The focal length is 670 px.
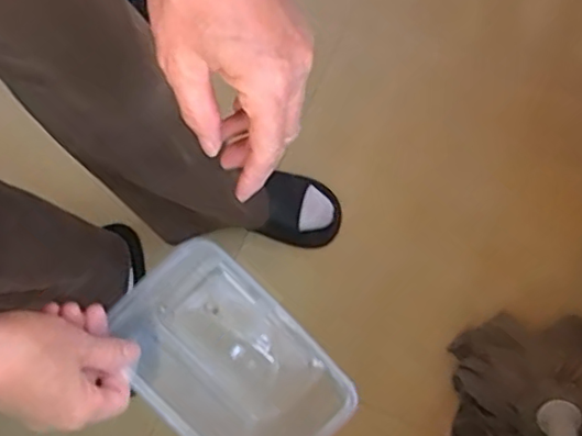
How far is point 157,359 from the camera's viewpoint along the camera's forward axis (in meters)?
0.549

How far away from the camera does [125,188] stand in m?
0.914

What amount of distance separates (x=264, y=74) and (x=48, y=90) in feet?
1.207

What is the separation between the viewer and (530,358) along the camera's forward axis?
878 mm

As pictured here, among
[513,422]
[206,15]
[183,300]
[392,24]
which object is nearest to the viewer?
[206,15]

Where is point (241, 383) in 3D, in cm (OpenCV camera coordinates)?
(-3.9, 13.3, 54.9)

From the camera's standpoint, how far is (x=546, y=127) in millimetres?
2071

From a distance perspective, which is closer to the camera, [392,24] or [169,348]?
[169,348]

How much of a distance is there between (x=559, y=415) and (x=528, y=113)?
4.857 ft

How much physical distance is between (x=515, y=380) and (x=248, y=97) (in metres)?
0.668

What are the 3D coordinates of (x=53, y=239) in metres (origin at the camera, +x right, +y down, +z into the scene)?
(-0.283, 0.025, 0.835)

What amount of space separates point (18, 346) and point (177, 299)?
0.508 ft

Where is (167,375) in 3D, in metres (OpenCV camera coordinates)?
(-0.097, 0.125, 0.552)

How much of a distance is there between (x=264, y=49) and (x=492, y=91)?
2034mm

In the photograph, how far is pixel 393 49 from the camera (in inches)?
88.61

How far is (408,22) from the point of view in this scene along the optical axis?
2.251 metres

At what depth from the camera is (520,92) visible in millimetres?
2178

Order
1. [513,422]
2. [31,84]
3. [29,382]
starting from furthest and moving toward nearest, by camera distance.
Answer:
[513,422]
[31,84]
[29,382]

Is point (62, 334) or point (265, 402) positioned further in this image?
point (265, 402)

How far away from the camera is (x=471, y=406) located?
2.991 feet

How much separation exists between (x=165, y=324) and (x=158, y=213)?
0.416 meters

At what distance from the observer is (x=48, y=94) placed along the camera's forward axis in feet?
2.087

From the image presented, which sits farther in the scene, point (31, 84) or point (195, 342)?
point (31, 84)
